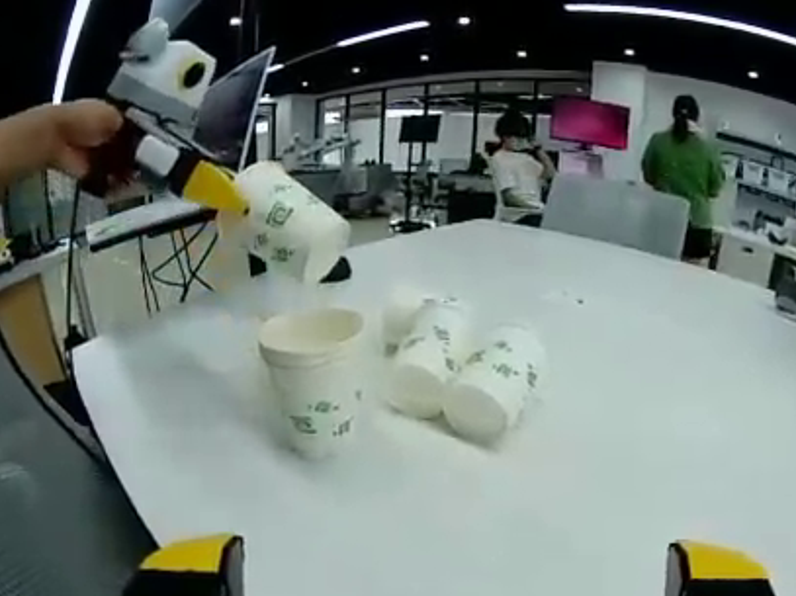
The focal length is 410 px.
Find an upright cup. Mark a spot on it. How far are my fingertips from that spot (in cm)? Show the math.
Where the fingertips would meet: at (484, 514), depth ≈ 12.8 cm
Upright cup: at (311, 378), depth ≈ 24.4 cm
Forward = object depth − fingertip depth = 24.4 − 12.8 = 11.6 cm
Right of the fingertips ≈ -9.6 cm
Down from the fingertips ≈ -3.6 cm
Distance = √(forward² + right² + down²) = √(11.6² + (-9.6)² + (-3.6)²) = 15.5 cm
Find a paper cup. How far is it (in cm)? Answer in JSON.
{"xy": [290, 221], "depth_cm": 25.2}
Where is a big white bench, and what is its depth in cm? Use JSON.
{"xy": [646, 489], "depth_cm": 26.3}
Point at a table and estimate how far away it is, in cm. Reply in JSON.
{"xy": [646, 428], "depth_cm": 33.0}
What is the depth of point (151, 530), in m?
0.196
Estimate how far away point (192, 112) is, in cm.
25.3
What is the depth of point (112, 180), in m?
0.228
